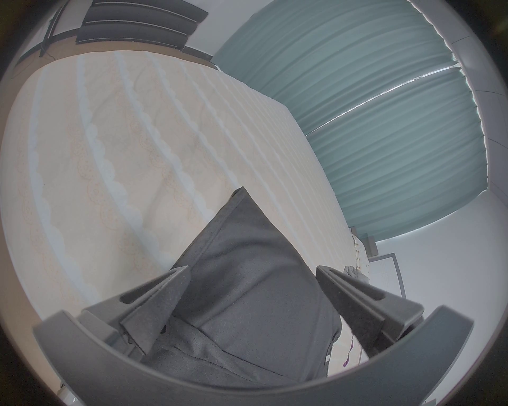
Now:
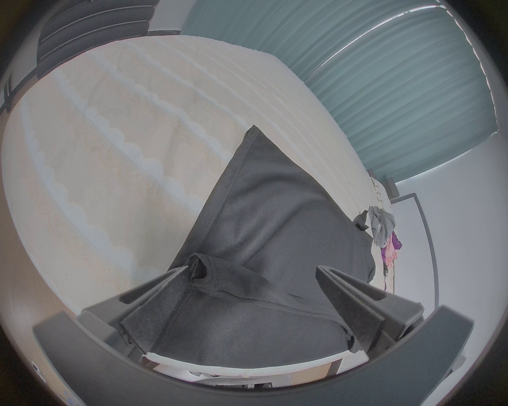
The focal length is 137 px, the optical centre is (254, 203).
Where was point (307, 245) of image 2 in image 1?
[269, 311]
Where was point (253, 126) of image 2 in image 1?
[242, 187]
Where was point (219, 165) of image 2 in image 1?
[198, 224]
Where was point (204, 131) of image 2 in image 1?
[192, 185]
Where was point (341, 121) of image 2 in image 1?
[334, 179]
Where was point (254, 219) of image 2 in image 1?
[220, 284]
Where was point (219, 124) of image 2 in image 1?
[210, 179]
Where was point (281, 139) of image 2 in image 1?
[268, 200]
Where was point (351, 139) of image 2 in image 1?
[339, 196]
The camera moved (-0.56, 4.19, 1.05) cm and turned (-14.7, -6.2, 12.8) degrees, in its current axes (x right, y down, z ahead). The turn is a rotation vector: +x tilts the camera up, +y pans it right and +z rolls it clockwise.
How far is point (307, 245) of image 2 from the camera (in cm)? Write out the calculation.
Match in image 1: (269, 311)
Lens distortion: too large to triangulate
Estimated depth ~ 20.0 cm
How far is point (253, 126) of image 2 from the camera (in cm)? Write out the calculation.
Match in image 1: (242, 187)
Lens distortion: too large to triangulate
Estimated depth ~ 20.4 cm
